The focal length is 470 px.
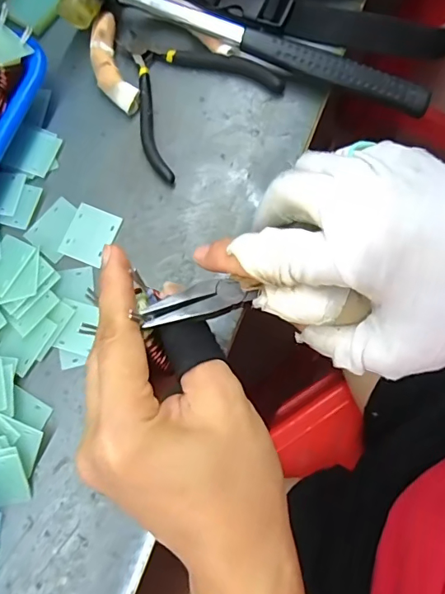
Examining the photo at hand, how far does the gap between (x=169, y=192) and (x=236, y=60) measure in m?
0.104

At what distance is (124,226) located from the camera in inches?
11.66

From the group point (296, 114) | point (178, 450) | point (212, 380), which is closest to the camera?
point (178, 450)

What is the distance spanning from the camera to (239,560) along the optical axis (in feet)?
0.591

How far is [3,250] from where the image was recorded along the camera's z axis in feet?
0.949

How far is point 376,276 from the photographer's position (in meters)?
0.180

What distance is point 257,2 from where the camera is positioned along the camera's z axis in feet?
1.040

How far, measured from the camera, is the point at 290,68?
303 mm

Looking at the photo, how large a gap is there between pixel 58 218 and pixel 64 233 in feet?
0.039

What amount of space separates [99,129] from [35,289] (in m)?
0.117

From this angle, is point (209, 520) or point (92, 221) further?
point (92, 221)

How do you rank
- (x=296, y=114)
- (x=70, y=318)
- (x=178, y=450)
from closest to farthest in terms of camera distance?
(x=178, y=450) < (x=70, y=318) < (x=296, y=114)

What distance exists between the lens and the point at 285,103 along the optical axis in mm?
314

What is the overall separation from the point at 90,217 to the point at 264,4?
18.9 cm

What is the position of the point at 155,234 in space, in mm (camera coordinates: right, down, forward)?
(-43, -41, 296)

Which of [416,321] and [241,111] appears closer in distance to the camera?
[416,321]

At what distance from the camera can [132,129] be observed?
0.311 metres

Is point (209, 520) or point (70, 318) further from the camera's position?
point (70, 318)

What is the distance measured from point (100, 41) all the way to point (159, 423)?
0.854ft

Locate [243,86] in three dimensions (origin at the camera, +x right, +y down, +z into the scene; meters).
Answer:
(0.014, -0.147, 0.317)

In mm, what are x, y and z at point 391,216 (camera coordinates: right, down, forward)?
(64, -31, 179)

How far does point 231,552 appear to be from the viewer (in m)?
0.180

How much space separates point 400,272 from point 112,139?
0.708ft
